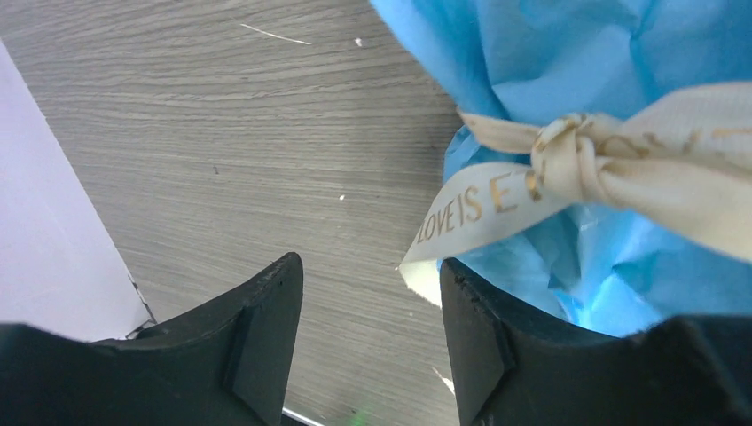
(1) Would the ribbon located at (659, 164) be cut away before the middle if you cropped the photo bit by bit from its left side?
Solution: no
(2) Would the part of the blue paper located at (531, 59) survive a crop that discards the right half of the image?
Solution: no
